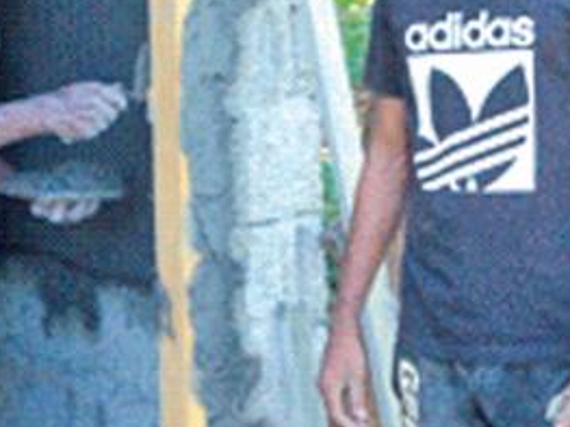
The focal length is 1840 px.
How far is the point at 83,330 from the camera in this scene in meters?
4.75

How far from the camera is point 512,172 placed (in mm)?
3259

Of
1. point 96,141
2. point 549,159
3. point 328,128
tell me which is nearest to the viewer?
point 549,159

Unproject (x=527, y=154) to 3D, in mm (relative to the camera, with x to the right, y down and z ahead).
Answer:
(425, -103, 3241)

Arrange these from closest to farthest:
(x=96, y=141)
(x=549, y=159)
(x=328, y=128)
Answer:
(x=549, y=159) < (x=328, y=128) < (x=96, y=141)

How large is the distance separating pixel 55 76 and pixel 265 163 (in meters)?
1.00

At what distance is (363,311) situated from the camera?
3708 mm

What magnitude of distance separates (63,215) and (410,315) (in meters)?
1.30

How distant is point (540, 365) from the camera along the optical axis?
3290mm

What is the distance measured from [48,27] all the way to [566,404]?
2.17 metres

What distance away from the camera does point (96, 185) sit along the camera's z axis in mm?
4501

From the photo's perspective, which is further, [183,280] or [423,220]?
[183,280]

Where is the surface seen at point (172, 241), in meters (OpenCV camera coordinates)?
(-0.25, 0.06, 4.02)

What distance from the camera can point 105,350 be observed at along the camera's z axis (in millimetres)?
4672

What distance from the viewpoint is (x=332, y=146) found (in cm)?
390

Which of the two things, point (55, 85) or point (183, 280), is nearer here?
point (183, 280)

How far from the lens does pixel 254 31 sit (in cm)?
408

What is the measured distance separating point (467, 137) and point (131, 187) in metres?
1.46

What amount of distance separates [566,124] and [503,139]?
116 mm

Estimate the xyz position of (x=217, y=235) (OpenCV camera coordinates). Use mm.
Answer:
(-148, 48, 4056)

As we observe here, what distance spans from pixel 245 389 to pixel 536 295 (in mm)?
1050

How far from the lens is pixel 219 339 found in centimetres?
409

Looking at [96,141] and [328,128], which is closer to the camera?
[328,128]
